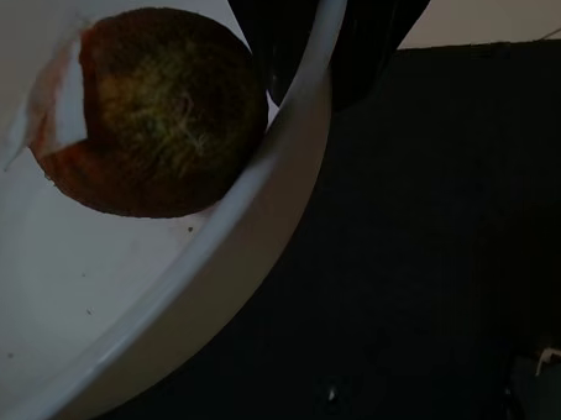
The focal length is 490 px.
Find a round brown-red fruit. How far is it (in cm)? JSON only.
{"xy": [157, 115], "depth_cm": 6.9}
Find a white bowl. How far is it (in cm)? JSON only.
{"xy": [27, 281], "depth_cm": 14.4}
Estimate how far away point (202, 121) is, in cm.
7.0
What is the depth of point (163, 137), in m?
0.069
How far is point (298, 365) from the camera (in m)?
0.453
